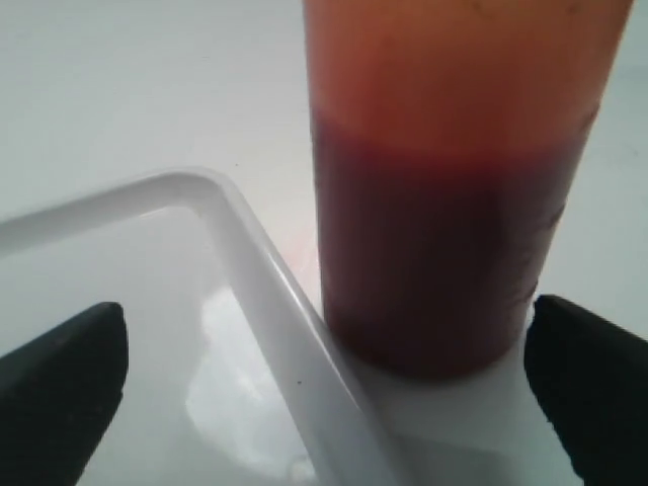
<question>Please identify which of the spot at (93, 385) and the spot at (304, 307) is nearest the camera.</question>
<answer>the spot at (93, 385)</answer>
<question>Work out which of the spot at (520, 208) and the spot at (598, 339) is closer to the camera.</question>
<answer>the spot at (598, 339)</answer>
<question>closest to cam between the spot at (464, 43) and the spot at (359, 394)?</question>
<answer>the spot at (464, 43)</answer>
<question>Between the spot at (304, 307) and the spot at (464, 43), what's the distance? Roughly is fine.</question>
<answer>approx. 119mm</answer>
<question>Between the spot at (359, 394) and the spot at (520, 208), what's the distance? Roughly is fine.</question>
<answer>approx. 76mm</answer>
<question>how far apart the spot at (228, 102) and the spot at (598, 339)
Roughly is fine.</question>
<answer>approx. 254mm</answer>
